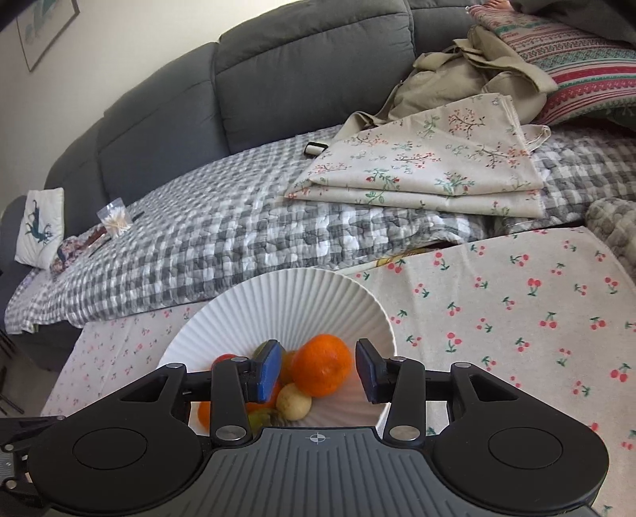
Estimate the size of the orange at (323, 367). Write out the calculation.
True size ≈ 3.5 cm
Endpoints: (302, 346), (340, 384)
Apparent size = √((340 - 302)² + (384 - 346)²) = 54 px
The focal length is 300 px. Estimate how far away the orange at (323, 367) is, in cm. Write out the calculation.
Distance = focal length × true size / apparent size = 300 × 3.5 / 54 = 19.4 cm
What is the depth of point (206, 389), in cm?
8.5
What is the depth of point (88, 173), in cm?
89.7
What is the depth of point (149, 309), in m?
0.390
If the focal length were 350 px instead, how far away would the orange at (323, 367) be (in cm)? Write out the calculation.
Distance = focal length × true size / apparent size = 350 × 3.5 / 54 = 22.7 cm
